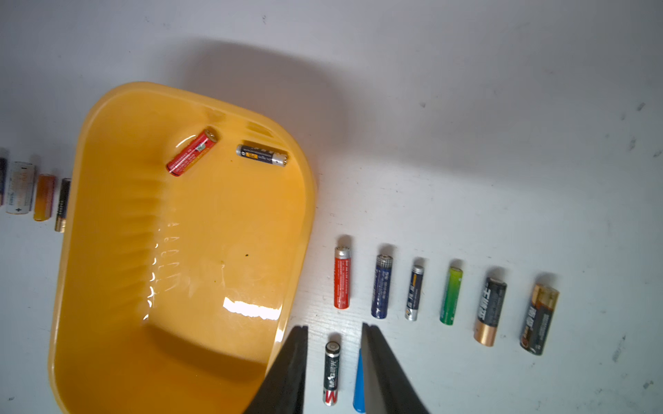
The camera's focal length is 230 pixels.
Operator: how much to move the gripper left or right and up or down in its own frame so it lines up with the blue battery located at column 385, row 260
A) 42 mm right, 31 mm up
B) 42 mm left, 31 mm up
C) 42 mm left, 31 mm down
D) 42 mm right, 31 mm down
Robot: D
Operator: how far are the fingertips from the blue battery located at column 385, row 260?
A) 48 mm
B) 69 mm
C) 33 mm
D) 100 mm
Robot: D
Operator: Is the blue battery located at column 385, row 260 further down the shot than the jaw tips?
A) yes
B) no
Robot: B
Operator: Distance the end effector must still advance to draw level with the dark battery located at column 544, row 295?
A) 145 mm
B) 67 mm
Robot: B
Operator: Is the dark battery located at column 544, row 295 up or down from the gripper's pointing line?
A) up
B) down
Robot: B
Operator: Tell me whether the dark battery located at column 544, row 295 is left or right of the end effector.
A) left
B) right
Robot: B
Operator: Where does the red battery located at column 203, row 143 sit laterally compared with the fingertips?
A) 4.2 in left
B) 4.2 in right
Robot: A
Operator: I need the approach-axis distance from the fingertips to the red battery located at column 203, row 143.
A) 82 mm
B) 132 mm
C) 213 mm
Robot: B
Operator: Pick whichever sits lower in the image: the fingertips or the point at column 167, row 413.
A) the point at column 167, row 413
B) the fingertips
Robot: A
